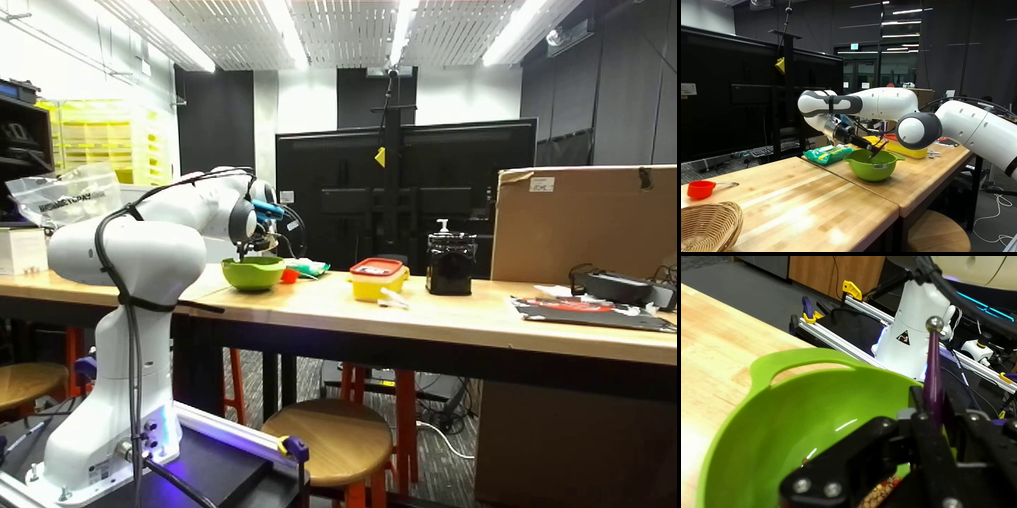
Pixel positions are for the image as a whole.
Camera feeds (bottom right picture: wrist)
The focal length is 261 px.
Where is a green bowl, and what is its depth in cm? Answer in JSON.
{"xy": [813, 408], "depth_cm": 22.9}
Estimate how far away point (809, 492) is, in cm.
8.1
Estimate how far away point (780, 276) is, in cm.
268.6
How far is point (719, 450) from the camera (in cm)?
14.3
